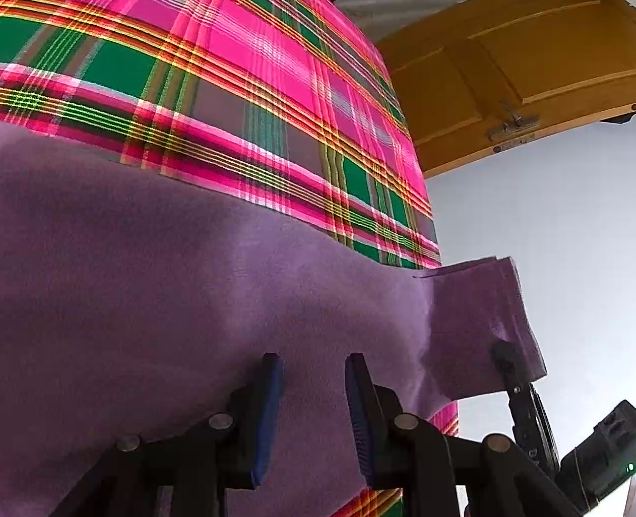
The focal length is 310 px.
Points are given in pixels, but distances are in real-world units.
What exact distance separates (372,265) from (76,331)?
17.7cm

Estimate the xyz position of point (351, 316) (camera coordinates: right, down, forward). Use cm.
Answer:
(2.0, 3.4, 17.7)

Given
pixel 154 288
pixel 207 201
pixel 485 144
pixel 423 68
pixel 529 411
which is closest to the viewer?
pixel 154 288

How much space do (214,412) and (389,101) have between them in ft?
1.637

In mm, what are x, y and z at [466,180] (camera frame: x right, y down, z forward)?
(620, -334, 1155)

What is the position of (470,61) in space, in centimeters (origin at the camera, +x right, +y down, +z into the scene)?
(63.2, -83.5, 97.4)

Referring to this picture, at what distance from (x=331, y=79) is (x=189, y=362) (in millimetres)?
312

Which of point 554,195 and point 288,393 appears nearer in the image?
point 288,393

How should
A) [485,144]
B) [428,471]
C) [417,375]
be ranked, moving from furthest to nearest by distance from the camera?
[485,144] → [417,375] → [428,471]

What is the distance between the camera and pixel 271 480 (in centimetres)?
10.8

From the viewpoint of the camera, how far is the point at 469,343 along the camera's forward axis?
237 mm

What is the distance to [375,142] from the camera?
0.330 metres

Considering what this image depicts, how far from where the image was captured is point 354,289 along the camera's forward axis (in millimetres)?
185

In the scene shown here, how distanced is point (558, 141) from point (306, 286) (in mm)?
1326

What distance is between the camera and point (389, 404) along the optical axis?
0.090 m

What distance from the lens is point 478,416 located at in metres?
0.915

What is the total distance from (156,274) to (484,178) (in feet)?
4.233

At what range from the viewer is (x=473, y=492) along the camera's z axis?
2.30 inches

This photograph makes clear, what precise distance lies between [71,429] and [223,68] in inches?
8.36

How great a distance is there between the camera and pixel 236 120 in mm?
170

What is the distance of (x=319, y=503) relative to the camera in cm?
12.0

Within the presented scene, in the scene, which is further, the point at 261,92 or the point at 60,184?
the point at 261,92

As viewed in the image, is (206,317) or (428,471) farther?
(206,317)
